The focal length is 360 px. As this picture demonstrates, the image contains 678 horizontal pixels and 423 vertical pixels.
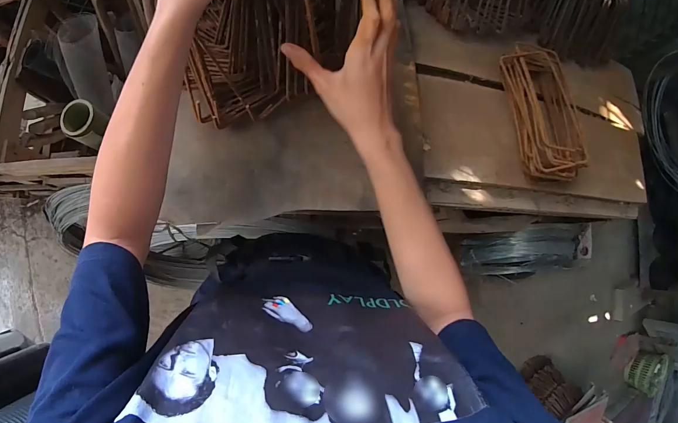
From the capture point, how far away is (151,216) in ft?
0.95

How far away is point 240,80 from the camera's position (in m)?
0.43

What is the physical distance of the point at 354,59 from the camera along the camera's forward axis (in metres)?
0.33

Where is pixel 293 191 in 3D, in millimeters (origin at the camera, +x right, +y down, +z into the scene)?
(-57, -25, 450)

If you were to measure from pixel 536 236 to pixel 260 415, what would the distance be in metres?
0.88

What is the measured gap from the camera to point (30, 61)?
59.9 centimetres

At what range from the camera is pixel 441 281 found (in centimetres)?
38.6

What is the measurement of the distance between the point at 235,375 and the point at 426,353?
149 mm

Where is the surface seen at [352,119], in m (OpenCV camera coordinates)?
(0.016, -0.091, 0.356)

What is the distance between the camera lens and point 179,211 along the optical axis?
440 mm

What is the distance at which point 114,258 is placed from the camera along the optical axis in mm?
245

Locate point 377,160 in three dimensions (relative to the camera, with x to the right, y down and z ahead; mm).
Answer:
(40, -51, 365)

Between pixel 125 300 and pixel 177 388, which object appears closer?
pixel 177 388

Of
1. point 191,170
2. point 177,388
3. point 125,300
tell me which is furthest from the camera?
point 191,170

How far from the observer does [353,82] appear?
1.117 ft

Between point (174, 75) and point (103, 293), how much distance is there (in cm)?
18.5

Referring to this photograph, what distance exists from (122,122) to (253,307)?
8.23 inches

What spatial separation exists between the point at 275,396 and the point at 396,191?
0.773 ft

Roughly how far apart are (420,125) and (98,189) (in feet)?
1.36

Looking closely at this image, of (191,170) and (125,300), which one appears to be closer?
(125,300)

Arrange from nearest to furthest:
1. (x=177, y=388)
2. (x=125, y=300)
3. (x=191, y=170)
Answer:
(x=177, y=388) → (x=125, y=300) → (x=191, y=170)

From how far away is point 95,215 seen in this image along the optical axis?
25.4 centimetres
